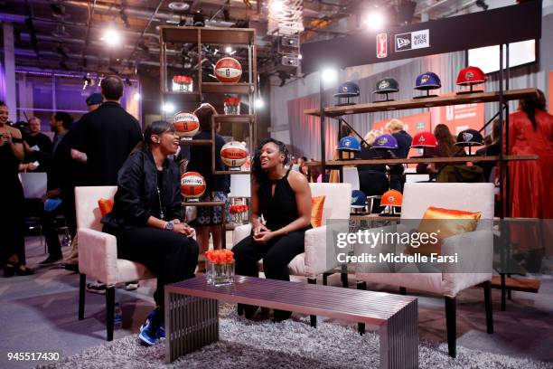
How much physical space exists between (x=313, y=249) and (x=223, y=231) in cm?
123

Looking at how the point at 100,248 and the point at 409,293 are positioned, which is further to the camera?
the point at 409,293

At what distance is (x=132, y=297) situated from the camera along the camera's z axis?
358 centimetres

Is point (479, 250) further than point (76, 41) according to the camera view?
No

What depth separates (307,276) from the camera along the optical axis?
2816mm

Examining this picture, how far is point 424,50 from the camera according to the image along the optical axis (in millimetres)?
3688

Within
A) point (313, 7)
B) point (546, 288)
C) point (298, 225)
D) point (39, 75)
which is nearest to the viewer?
point (298, 225)

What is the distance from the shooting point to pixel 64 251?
5.97m

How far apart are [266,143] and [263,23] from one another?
7989mm

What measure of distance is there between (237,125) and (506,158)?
38.0 feet

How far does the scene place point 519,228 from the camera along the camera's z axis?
4238mm

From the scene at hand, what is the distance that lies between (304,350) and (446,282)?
31.9 inches

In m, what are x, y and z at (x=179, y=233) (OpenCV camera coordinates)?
(-0.58, 0.30, 2.78)

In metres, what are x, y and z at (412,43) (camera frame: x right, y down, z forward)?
(1.10, -1.13, 3.74)

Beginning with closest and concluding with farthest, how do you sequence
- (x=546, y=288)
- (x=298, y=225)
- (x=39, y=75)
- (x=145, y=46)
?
1. (x=298, y=225)
2. (x=546, y=288)
3. (x=145, y=46)
4. (x=39, y=75)

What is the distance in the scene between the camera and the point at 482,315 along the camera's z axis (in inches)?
118

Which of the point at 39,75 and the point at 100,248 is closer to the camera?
the point at 100,248

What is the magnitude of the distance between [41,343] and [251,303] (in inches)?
56.4

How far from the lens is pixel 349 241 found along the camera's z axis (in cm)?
318

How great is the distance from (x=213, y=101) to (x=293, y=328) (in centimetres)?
1152

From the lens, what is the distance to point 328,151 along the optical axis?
12867mm

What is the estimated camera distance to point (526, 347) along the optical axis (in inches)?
95.3

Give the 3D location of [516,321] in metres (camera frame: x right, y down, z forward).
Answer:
(1.48, 0.85, 2.87)
